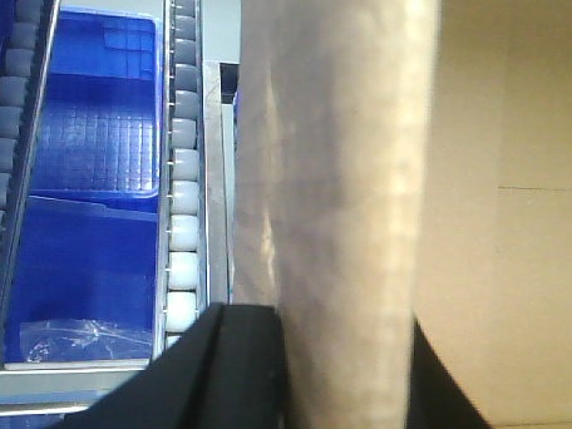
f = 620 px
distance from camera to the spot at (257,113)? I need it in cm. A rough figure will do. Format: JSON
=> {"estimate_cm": 14}
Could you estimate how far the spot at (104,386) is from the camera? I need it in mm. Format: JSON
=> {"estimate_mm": 432}
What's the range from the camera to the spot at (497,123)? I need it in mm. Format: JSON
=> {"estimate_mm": 326}
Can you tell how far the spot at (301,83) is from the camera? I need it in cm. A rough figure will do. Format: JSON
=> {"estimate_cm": 10}
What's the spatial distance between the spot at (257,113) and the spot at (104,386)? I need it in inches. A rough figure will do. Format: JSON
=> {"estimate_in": 14}
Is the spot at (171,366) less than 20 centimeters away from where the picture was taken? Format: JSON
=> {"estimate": true}
